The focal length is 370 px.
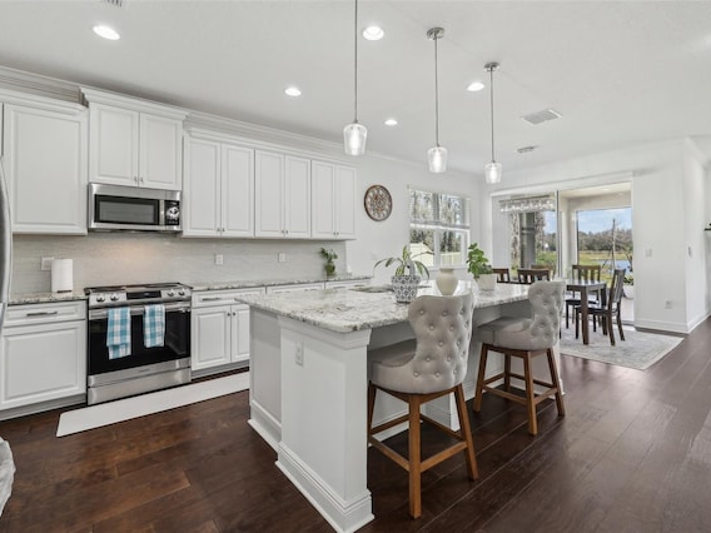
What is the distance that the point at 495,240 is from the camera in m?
7.42

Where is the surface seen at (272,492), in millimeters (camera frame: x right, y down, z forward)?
(-429, 1168, 1901)

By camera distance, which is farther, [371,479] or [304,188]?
[304,188]

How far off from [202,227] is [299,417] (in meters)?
2.54

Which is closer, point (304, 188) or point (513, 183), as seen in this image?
point (304, 188)

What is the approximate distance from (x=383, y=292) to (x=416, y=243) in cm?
363

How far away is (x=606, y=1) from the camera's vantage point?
2.24m

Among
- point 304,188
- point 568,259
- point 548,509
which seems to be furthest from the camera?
point 568,259

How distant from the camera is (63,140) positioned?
10.1 ft

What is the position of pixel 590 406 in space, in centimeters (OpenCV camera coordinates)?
(185, 110, 285)

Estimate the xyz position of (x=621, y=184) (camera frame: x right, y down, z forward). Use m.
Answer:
(4.29, -1.32, 5.81)

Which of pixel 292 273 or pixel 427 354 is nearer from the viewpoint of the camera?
pixel 427 354

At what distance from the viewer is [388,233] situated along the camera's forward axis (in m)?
5.91

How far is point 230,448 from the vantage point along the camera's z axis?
7.68 ft

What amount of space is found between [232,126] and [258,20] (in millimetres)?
2036

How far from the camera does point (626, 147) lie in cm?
543

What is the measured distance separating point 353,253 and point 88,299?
10.8ft

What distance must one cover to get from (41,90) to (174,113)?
3.41 ft

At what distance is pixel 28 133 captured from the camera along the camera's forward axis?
2.93 meters

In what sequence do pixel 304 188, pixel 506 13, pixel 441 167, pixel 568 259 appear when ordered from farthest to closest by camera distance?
pixel 568 259 > pixel 304 188 > pixel 441 167 > pixel 506 13

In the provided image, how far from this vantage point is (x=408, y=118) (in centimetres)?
418

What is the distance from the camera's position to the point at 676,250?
16.8 ft

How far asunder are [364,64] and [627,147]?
4716 mm
